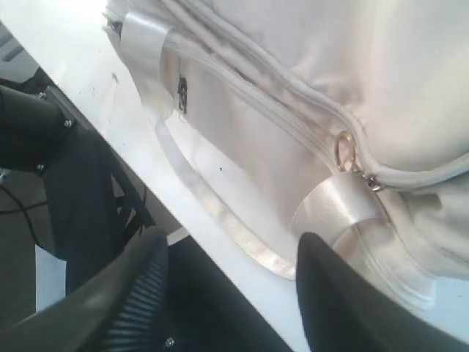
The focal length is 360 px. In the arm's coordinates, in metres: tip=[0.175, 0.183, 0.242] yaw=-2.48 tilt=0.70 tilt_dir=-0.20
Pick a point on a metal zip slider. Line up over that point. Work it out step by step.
Metal zip slider: pixel (344, 136)
Going straight down, the gripper lands at: (353, 234)
Offset right in the picture ~ 0.014 m, after correcting for the viewing angle (in raw pixels, the point is left of the landing spot)
Offset up in the picture ~ 0.068 m
Picture right, in the arm's axes = (cos(yaw), sin(yaw)) = (cos(-2.48), sin(-2.48)) = (-0.789, -0.614)
Picture up, in the arm's axes = (-sin(yaw), cos(yaw)) = (0.614, -0.789)
Move = offset right * picture right + offset up * picture up = 0.014 * (-0.789, -0.614) + 0.068 * (0.614, -0.789) = (0.031, -0.062) m
Goal = tip + move = (0.175, 0.183) + (0.031, -0.062) = (0.206, 0.121) m
Length of the move = sqrt(0.031**2 + (-0.062)**2) = 0.069 m
Lined up before moving (within 0.02 m)? 0.069 >= 0.02, so no
